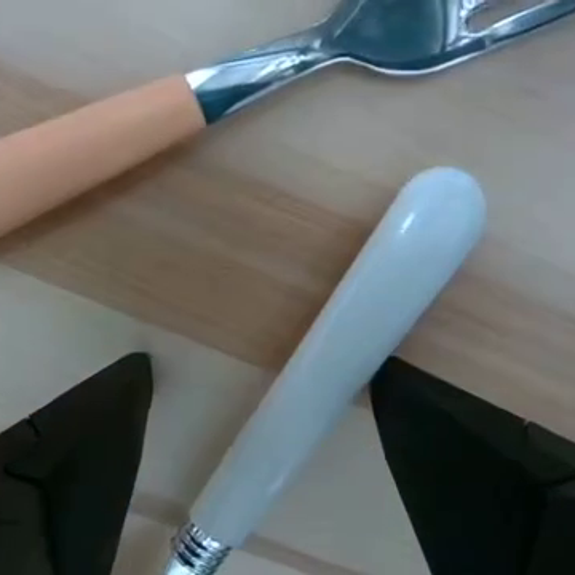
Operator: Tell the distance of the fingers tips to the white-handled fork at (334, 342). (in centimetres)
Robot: 2.2 centimeters.
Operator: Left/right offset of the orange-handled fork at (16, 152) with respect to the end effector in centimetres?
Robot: Left by 4.4 centimeters.
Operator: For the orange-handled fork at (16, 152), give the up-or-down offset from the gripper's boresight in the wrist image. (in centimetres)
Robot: Up by 4.7 centimeters.
